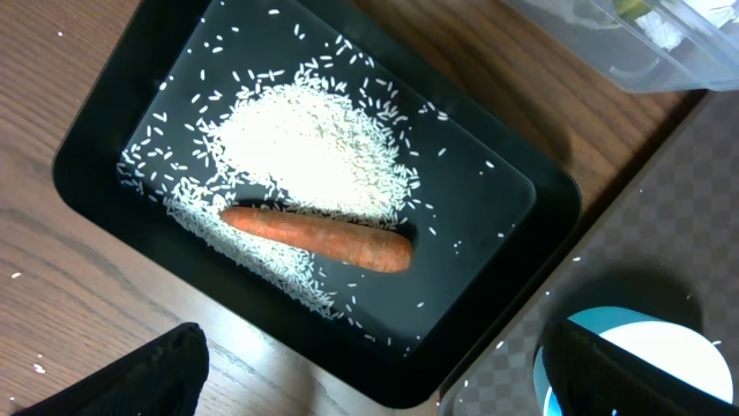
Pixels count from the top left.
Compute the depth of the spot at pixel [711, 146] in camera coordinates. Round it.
25 centimeters
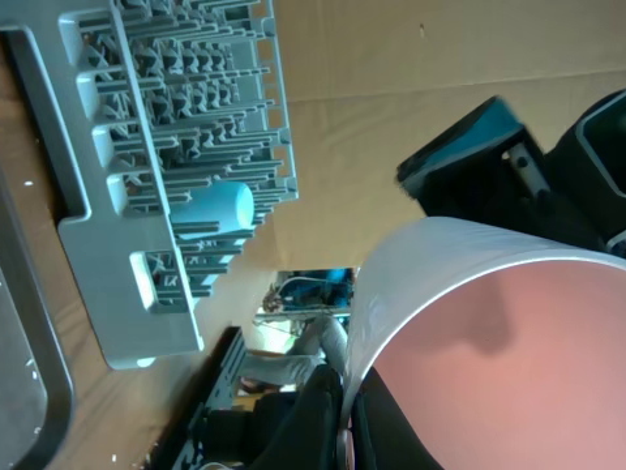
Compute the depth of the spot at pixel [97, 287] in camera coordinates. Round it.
39 centimeters
